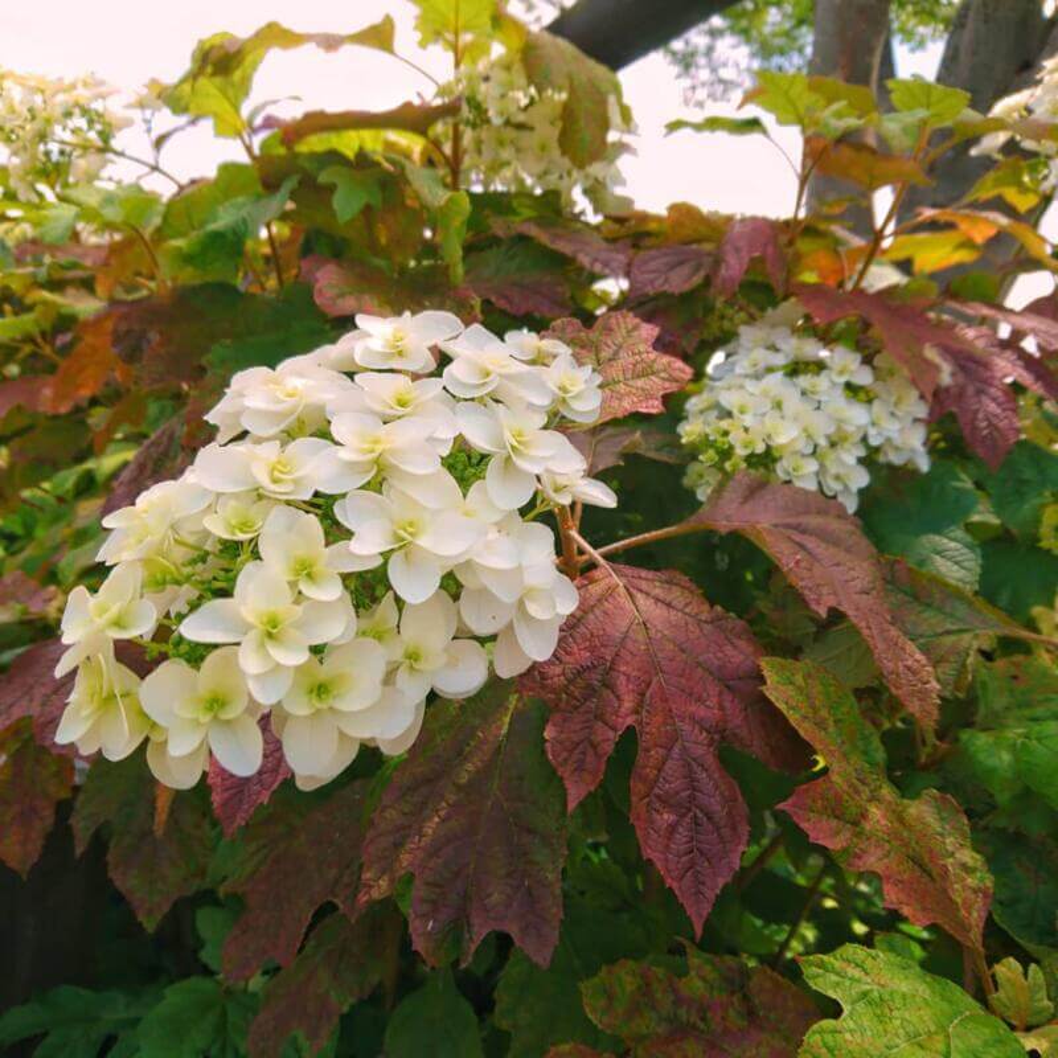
Depth-wise, of the brown stem at x=889, y=216 and the oak-shaped leaf at x=671, y=716, the nearer is the oak-shaped leaf.
Measured across, the brown stem at x=889, y=216 comes to 0.5 cm.
The individual white floret at x=205, y=710 is roughly 3.9 cm across.
The longest measurement of the oak-shaped leaf at x=671, y=716 is around 12.7 cm.
